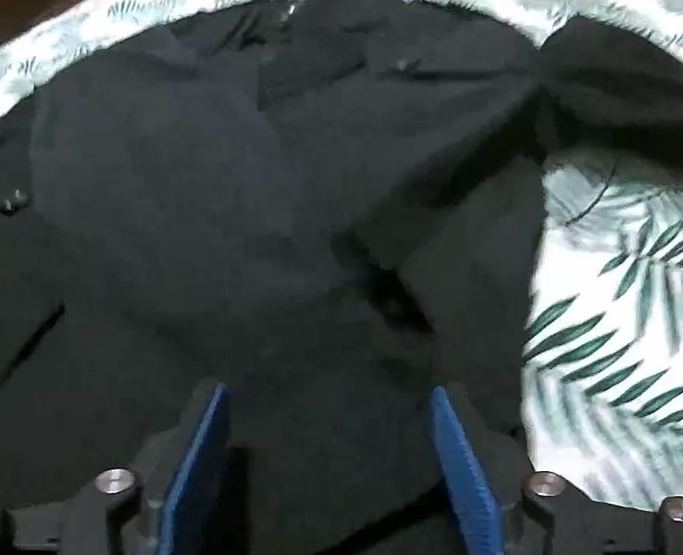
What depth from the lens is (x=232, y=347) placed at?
6.14 inches

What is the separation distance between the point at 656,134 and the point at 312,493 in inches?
10.31

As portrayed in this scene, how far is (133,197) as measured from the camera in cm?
21.7

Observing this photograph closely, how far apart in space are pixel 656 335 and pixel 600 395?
4.7 centimetres

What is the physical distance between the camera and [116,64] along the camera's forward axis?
0.362 metres

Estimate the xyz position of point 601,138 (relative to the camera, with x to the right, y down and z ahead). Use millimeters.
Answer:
(156, -82, 247)

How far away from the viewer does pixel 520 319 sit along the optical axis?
16.4 centimetres

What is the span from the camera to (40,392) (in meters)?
0.155

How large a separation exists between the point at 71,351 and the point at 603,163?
30.2 centimetres

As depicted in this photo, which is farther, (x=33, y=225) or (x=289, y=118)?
(x=289, y=118)

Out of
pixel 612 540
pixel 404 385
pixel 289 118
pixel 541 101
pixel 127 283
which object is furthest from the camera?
pixel 289 118

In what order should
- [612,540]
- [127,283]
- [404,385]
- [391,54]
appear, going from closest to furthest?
[612,540]
[404,385]
[127,283]
[391,54]

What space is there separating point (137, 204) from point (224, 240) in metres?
0.060

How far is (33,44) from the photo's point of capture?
60.8 centimetres

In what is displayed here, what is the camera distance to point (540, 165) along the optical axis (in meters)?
0.261

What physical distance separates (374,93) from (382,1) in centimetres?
22.2

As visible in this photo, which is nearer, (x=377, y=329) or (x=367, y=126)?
(x=377, y=329)

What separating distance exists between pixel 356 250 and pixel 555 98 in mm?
166

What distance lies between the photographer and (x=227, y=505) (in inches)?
4.87

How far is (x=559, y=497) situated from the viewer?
7.1cm

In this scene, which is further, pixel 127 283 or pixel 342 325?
pixel 127 283

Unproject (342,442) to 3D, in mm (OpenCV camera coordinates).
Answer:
(0, 48, 134)

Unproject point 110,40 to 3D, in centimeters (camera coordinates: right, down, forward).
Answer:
(-29.6, -30.4, 51.0)
